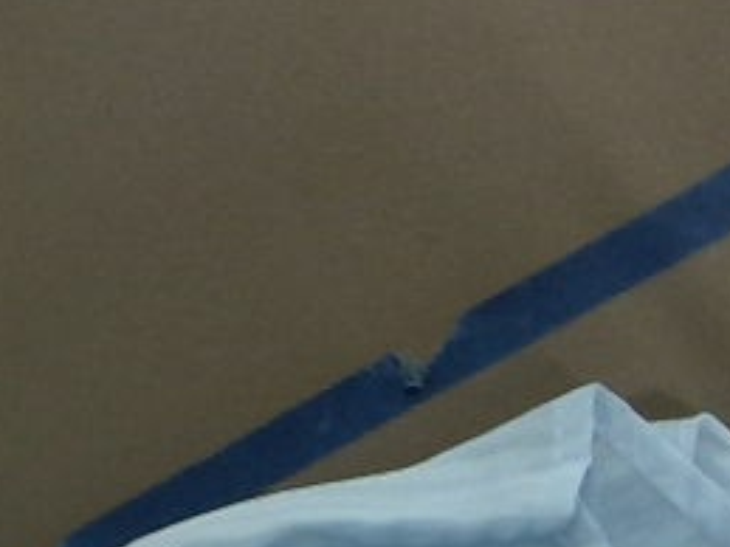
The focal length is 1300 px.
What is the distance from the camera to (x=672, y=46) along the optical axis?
22.6 centimetres

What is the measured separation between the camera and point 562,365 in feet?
0.739

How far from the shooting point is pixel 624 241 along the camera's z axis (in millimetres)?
225

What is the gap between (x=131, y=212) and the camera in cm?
22.8

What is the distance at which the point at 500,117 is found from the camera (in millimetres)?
227

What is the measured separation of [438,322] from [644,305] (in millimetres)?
33

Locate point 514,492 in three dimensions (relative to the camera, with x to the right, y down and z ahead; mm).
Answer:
(24, 35, 222)

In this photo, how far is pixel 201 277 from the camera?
227 mm

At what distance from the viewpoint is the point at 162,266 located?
228mm

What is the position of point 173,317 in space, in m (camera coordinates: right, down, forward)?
(-0.033, 0.008, 0.227)

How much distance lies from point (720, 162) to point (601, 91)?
2.2cm

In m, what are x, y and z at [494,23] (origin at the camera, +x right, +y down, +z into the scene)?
(0.022, -0.043, 0.228)

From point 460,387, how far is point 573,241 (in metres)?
0.031

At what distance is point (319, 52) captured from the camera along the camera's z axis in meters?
0.229

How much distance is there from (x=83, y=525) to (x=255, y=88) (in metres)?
0.082

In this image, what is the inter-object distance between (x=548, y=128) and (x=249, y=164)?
0.167ft

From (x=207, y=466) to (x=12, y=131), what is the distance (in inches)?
2.73

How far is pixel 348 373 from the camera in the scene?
0.741 ft
